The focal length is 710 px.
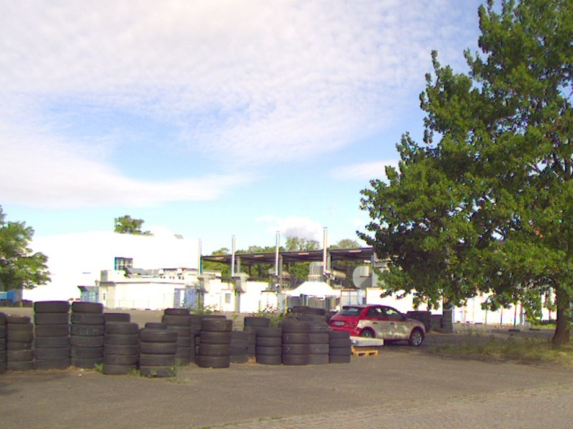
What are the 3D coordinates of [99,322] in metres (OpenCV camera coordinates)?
(-3.79, 2.13, 14.51)

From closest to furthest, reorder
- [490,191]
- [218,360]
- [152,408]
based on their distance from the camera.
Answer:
[152,408] < [218,360] < [490,191]

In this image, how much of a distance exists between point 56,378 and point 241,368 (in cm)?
355

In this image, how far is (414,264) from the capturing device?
2240 cm

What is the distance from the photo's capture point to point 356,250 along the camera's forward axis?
262 ft

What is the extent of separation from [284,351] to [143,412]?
28.7 feet

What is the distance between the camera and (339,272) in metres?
78.5

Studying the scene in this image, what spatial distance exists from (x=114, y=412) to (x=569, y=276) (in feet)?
41.2

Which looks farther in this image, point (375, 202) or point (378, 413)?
point (375, 202)

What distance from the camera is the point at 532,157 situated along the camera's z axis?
22688 mm

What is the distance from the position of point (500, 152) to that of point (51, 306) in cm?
1219

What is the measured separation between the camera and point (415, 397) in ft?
34.8

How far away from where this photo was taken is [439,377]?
13060 mm

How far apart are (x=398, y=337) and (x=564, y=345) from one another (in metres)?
7.41

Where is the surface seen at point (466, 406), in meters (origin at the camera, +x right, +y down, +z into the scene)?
(2.53, 2.58, 9.63)

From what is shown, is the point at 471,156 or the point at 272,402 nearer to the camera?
the point at 272,402

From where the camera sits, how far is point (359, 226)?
22.7 metres

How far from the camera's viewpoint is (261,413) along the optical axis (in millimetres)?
8838

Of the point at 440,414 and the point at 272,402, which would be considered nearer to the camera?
the point at 440,414

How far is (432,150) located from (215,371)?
1156 centimetres

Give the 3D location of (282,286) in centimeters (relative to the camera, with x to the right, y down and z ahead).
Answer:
(-44, 760, 7774)

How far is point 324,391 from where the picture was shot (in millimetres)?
10697

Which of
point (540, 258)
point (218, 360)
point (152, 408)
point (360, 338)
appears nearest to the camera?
point (152, 408)
